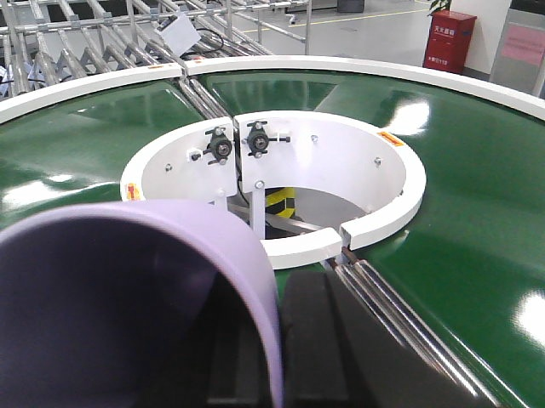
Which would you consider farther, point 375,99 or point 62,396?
point 375,99

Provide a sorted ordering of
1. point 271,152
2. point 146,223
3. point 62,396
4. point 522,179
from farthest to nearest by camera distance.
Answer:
point 271,152
point 522,179
point 62,396
point 146,223

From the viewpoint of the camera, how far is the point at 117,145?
1067 mm

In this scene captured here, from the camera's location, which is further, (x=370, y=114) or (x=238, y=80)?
(x=238, y=80)

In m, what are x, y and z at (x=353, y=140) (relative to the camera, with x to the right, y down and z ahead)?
(0.211, -0.126, 1.089)

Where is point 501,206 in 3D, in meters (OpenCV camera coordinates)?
(0.457, 0.034, 0.844)

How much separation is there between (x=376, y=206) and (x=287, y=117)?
1.102 ft

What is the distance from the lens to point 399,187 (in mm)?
897

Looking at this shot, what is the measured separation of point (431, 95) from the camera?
135.5 centimetres

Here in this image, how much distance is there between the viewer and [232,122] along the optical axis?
110.0 cm

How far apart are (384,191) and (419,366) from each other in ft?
3.193

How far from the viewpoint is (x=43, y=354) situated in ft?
0.413

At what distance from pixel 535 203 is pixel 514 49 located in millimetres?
2501

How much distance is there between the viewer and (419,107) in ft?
4.184

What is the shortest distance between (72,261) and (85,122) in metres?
1.171

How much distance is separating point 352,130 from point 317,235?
0.463m

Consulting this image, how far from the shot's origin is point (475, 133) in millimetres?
1124

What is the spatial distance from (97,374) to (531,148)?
115.7cm

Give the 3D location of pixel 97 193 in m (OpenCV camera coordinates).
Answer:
(-0.365, 0.009, 0.885)

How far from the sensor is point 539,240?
29.64 inches

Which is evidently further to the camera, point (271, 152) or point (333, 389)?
point (271, 152)

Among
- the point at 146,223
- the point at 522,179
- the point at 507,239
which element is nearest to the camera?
the point at 146,223

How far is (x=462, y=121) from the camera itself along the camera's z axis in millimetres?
1193
